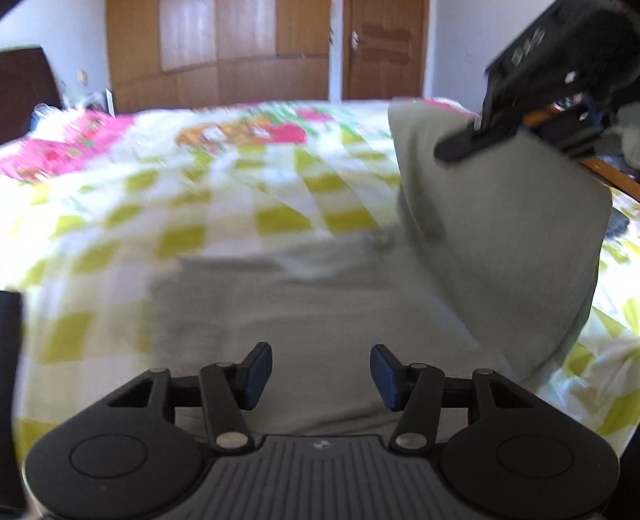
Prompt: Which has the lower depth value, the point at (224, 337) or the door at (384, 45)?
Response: point at (224, 337)

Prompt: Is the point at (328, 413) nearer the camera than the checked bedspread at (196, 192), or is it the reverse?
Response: point at (328, 413)

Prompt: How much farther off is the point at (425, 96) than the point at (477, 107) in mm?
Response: 647

